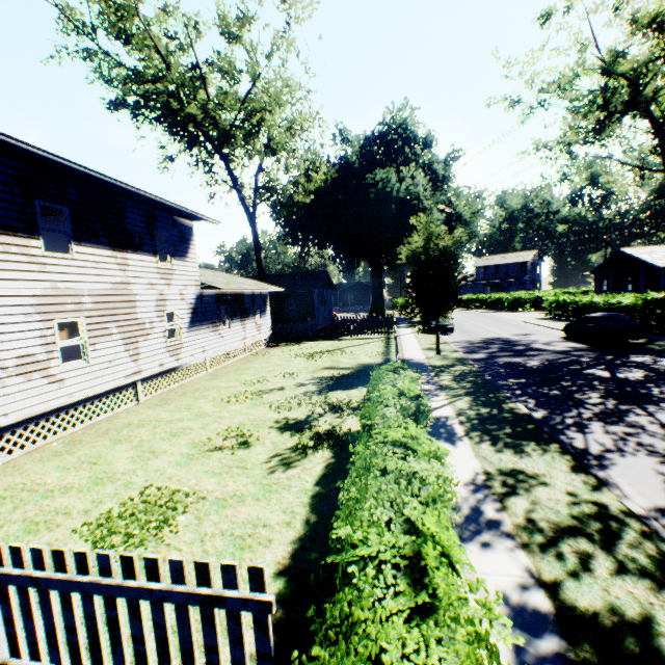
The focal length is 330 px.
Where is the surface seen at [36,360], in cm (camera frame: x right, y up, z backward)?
(-843, -78, -948)

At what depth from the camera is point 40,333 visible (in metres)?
9.59

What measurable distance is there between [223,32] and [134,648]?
30.4 metres

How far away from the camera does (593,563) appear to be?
433 centimetres

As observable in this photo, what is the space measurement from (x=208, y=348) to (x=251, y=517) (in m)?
13.8

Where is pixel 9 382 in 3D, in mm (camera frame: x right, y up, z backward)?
(-8528, -1332, -8789)

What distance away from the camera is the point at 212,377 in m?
17.1

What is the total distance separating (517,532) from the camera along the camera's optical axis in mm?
4961

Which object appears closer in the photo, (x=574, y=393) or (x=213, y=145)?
(x=574, y=393)

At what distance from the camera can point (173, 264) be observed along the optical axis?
15609mm

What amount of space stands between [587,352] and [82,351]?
91.2 ft

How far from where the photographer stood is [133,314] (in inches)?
516

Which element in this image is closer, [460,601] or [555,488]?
[460,601]

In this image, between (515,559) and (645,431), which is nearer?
(515,559)

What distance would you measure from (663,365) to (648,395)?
16.5ft

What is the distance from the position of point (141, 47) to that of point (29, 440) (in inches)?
1049

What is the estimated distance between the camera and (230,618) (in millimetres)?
2848

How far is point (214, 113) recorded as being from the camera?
26.6 m

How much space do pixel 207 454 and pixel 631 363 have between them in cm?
1737

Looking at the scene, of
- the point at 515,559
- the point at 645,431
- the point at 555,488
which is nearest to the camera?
the point at 515,559

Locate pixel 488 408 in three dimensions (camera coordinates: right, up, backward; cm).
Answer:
(470, -230, -1000)

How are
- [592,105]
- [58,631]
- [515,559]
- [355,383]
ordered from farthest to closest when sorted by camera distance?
1. [592,105]
2. [355,383]
3. [515,559]
4. [58,631]

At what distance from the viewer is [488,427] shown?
8688mm
